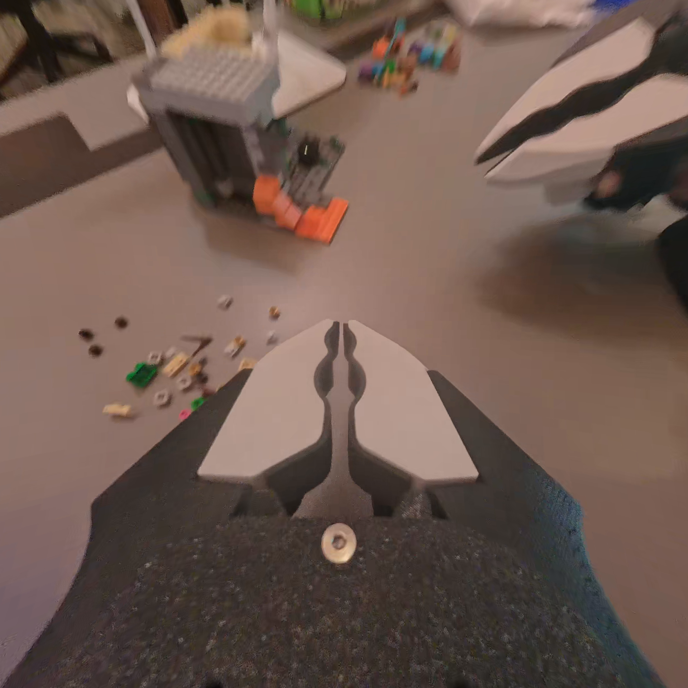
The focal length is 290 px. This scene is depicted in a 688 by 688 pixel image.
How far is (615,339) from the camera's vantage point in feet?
0.685

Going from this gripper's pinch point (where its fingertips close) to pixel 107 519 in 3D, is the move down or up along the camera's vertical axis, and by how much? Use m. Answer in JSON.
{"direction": "down", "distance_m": 0.042}

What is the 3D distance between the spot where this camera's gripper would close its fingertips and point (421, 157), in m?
0.246

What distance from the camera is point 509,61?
0.361 metres

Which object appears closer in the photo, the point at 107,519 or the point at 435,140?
the point at 107,519

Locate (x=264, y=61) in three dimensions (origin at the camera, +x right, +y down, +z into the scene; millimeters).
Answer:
(-51, -181, 185)

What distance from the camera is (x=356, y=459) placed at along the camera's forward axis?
71 mm

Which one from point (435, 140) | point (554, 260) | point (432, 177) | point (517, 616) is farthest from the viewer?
point (435, 140)

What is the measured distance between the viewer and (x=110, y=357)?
0.210m

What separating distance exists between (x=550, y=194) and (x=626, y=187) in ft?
0.119

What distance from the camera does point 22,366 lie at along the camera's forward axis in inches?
8.17

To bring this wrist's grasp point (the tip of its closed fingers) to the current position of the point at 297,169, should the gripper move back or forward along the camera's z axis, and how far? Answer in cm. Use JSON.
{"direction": "forward", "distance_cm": 13.9}

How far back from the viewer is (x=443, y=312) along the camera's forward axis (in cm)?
22.1

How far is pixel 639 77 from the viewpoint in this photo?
15.1 cm

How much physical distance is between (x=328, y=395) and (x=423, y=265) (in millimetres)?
133

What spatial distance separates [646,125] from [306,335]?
0.190 meters

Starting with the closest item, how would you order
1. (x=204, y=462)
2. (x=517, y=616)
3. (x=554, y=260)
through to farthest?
(x=517, y=616)
(x=204, y=462)
(x=554, y=260)

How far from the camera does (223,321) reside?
220 mm

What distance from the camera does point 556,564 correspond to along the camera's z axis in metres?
0.051

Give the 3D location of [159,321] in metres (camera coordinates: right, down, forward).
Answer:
(-0.141, -0.017, 0.221)

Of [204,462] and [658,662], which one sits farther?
[658,662]

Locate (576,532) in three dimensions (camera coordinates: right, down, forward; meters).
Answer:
(0.126, 0.102, 0.156)

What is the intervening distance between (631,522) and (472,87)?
1.442ft

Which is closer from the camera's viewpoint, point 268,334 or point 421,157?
point 268,334

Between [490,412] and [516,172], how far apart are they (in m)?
0.145

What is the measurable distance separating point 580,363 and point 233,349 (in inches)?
9.64

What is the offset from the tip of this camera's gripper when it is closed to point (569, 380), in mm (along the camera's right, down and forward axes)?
(156, 34, 54)
